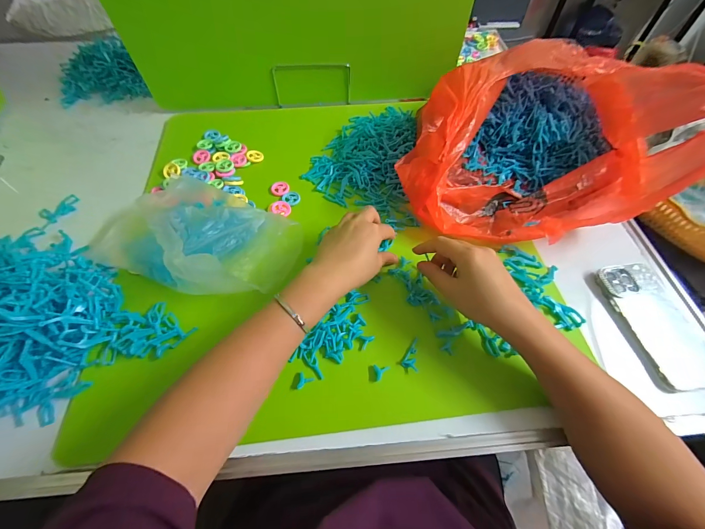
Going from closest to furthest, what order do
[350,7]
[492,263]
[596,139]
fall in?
[492,263]
[596,139]
[350,7]

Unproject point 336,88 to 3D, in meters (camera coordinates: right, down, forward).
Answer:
(-0.032, -0.343, 0.592)

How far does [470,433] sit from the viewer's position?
12.89 inches

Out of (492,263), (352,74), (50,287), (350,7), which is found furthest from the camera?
(352,74)

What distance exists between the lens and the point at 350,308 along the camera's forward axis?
15.52 inches

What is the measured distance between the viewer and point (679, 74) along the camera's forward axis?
1.322 ft

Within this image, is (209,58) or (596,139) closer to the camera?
(596,139)

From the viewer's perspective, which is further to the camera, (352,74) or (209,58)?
(352,74)

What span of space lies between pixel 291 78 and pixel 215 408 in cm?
56.2

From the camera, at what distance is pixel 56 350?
334 mm

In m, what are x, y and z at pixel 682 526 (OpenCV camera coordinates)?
(0.275, 0.218, 0.253)

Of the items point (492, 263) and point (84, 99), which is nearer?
point (492, 263)

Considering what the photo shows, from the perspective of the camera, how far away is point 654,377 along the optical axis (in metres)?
0.357

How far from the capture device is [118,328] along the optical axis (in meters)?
0.362

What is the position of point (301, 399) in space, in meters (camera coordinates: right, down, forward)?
(-0.057, 0.149, 0.338)

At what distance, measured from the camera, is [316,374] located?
35.0cm

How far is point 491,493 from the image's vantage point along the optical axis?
1.316ft

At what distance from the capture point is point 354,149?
0.530m

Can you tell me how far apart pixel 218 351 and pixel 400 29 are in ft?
2.472

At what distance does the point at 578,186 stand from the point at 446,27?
18.00 inches

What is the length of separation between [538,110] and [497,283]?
38.0 centimetres

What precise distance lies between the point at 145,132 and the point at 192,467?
1.922 feet

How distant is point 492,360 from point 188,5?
72.9 centimetres
